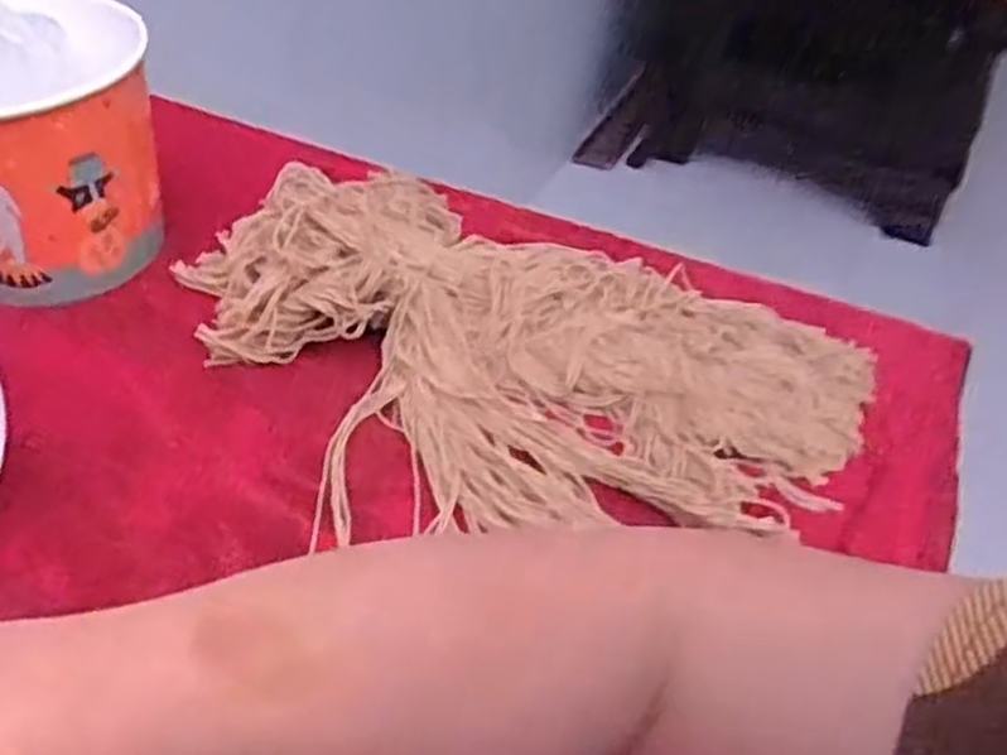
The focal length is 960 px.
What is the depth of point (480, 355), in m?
0.502
